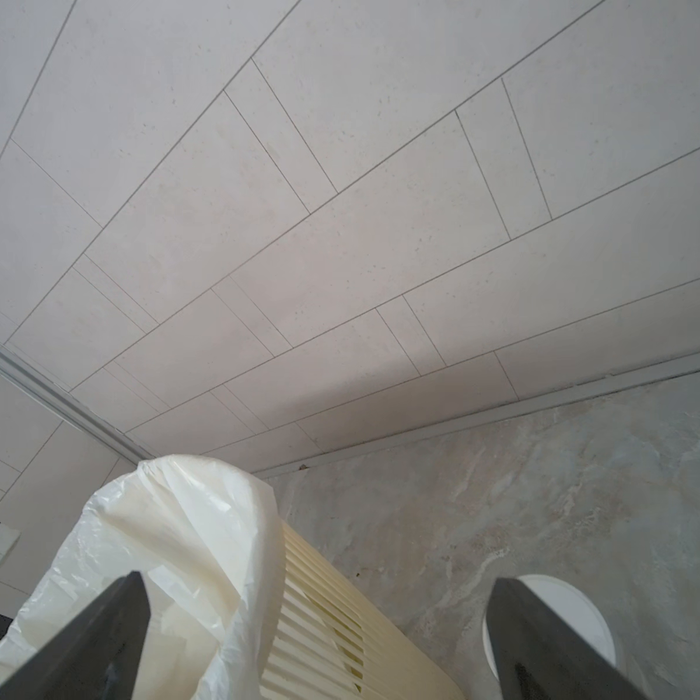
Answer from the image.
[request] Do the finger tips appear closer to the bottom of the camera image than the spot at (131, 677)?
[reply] no
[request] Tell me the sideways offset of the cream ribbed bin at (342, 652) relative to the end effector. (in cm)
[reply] right 1.3 cm
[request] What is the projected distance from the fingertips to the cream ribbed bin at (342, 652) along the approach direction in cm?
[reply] 6.6 cm
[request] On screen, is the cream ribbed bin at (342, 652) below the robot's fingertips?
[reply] yes
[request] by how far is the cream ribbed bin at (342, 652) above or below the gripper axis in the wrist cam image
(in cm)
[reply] down 13.7 cm
